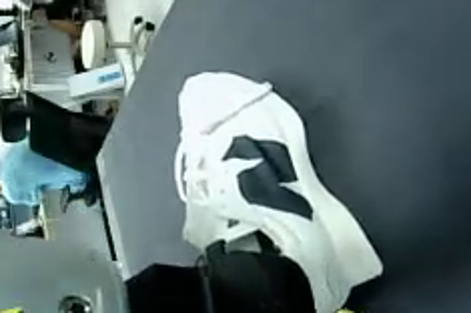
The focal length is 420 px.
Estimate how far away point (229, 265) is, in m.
0.217
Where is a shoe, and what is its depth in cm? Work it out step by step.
Pixel: (247, 177)
Edges: (189, 240), (314, 168)
Size in the image = sqrt((314 - 189)**2 + (240 - 168)**2) = 144 px
True size ~ 12.9 cm
Depth = focal length * true size / size in the image = 420 * 12.9 / 144 = 37.6 cm
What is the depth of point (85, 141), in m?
2.427
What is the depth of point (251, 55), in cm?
57.7
